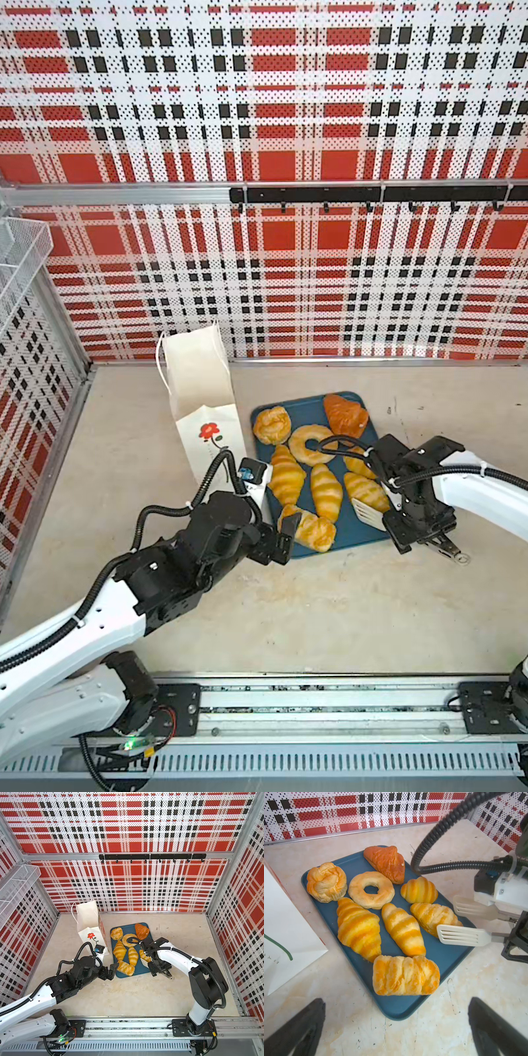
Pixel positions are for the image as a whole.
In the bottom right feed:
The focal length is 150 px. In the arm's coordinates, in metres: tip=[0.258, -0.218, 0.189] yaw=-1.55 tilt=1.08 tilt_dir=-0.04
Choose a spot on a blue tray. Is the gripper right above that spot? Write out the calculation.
Blue tray: pixel (396, 1006)
Going straight down, the gripper lands at: (382, 1024)
Gap right in the picture ≈ 0.022 m
Gap up in the picture ≈ 0.024 m
Picture right, in the arm's axes = (cos(yaw), sin(yaw)) = (cos(-1.55), sin(-1.55)) = (0.021, -1.000)
Picture up, in the arm's axes = (-sin(yaw), cos(yaw)) = (1.000, 0.021)
Move = gap right × picture right + gap up × picture up = 0.022 × (0.021, -1.000) + 0.024 × (1.000, 0.021) = (0.024, -0.021) m
Target = tip + move = (0.258, -0.218) + (0.024, -0.021) = (0.282, -0.239) m
Length of the move = √(0.024² + (-0.021)²) = 0.032 m
Lined up (within 0.02 m)? 0.032 ≥ 0.02, so no
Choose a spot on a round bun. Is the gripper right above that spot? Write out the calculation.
Round bun: pixel (326, 882)
Going straight down, the gripper lands at: (382, 1024)
Gap right in the picture ≈ -0.127 m
Gap up in the picture ≈ 0.227 m
Picture right, in the arm's axes = (cos(yaw), sin(yaw)) = (cos(-1.55), sin(-1.55)) = (0.021, -1.000)
Picture up, in the arm's axes = (-sin(yaw), cos(yaw)) = (1.000, 0.021)
Move = gap right × picture right + gap up × picture up = -0.127 × (0.021, -1.000) + 0.227 × (1.000, 0.021) = (0.224, 0.132) m
Target = tip + move = (0.258, -0.218) + (0.224, 0.132) = (0.482, -0.086) m
Length of the move = √(0.224² + 0.132²) = 0.260 m
Lined up (within 0.02 m)? 0.260 ≥ 0.02, so no
